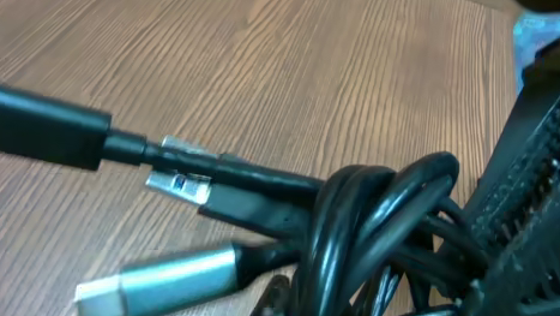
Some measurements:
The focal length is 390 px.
estimated depth of the silver plug located at 156,287 - 98 mm.
the black plug located at 30,129 distance to camera - 92 mm.
camera-to-point 327,297 distance - 67 mm.
farthest of point 481,231 and point 210,306 - Point 210,306.
point 506,138 z distance from camera - 122 mm.
viewer distance to point 228,35 - 571 mm.
